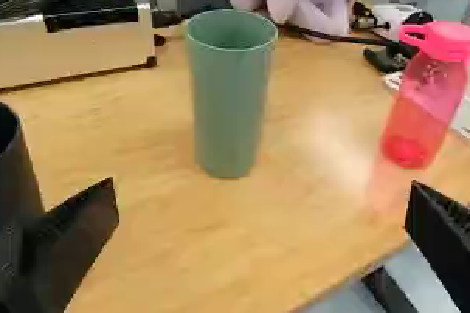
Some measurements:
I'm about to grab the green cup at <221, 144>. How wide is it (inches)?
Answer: 2.7 inches.
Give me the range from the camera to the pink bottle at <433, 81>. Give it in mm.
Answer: 388 millimeters.
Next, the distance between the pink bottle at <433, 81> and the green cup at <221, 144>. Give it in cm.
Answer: 23.0 centimeters.
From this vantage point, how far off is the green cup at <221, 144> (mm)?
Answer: 379 millimeters.
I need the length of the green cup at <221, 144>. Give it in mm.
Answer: 176 millimeters.
